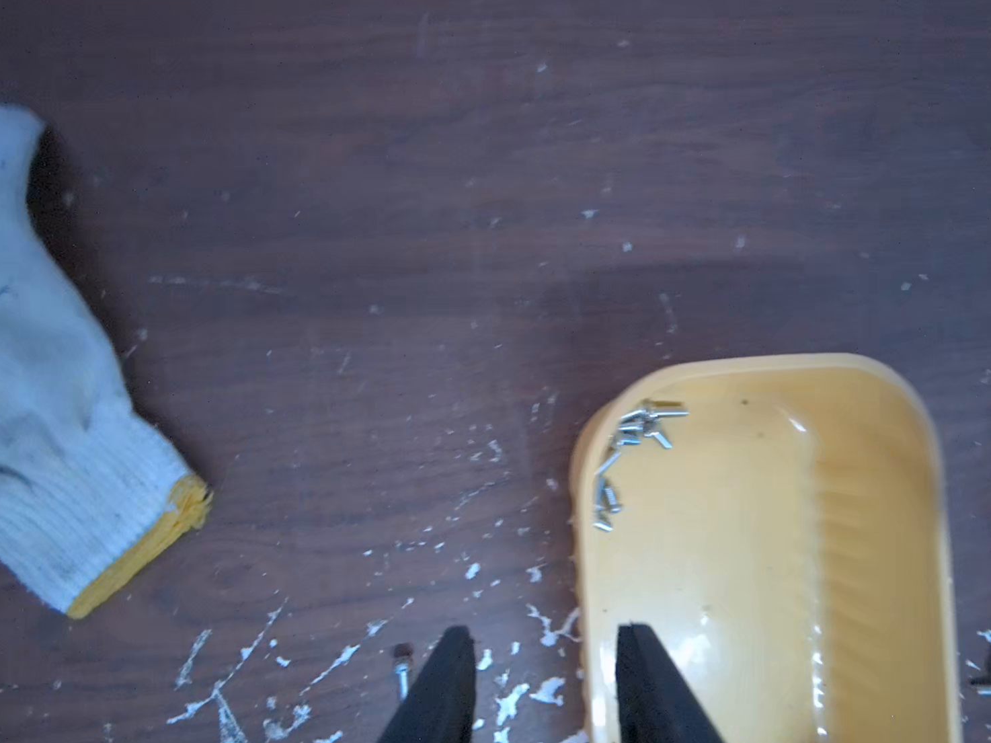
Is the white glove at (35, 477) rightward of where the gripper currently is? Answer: no
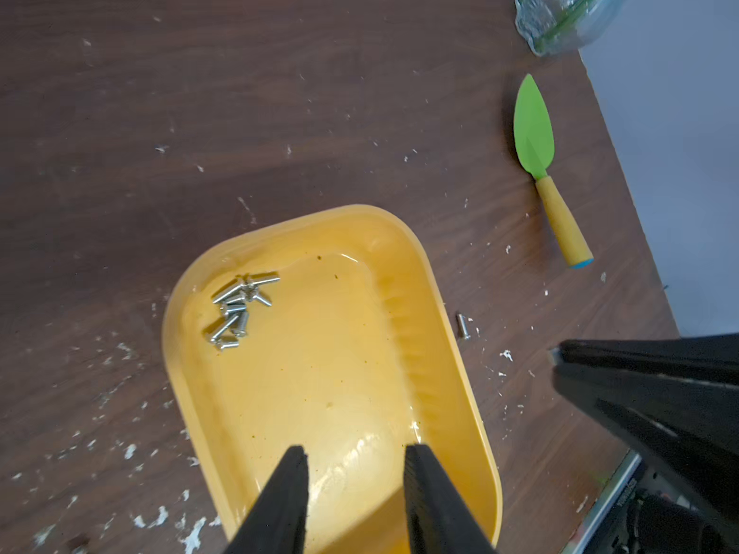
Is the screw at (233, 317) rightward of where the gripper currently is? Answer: no
